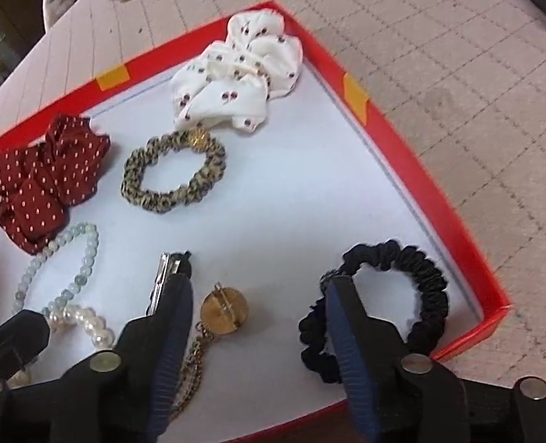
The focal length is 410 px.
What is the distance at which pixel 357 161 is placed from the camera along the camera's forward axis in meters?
0.192

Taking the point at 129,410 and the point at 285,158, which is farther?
the point at 285,158

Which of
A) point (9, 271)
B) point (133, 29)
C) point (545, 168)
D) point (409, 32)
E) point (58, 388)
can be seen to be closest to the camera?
point (58, 388)

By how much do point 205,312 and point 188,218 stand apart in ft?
0.186

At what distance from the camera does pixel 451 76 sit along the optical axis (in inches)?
8.51

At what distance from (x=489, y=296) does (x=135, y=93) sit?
0.267m

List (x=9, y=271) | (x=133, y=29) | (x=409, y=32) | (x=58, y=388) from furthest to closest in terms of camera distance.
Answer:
(x=133, y=29) > (x=409, y=32) > (x=9, y=271) > (x=58, y=388)

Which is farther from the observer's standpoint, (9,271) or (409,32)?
(409,32)

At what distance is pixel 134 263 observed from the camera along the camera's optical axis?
0.641 feet

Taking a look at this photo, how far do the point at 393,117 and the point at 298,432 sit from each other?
165mm

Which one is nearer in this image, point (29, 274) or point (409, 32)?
point (29, 274)

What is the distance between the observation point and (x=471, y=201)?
0.170 metres

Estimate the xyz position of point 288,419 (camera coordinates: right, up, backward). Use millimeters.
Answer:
(6, -74, -138)

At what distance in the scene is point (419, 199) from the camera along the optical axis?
0.161 metres

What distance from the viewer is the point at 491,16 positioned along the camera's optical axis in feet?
0.781

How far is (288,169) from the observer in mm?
202

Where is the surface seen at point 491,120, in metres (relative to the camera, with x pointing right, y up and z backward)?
(0.117, 0.051, -0.190)

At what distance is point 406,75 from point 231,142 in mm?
115

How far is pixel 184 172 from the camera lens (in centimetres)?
22.2

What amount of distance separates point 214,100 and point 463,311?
0.159m

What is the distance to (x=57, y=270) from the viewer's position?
0.207m

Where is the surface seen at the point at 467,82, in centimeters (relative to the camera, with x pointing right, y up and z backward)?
(11.7, 7.9, -21.0)

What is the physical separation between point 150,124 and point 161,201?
0.080 meters
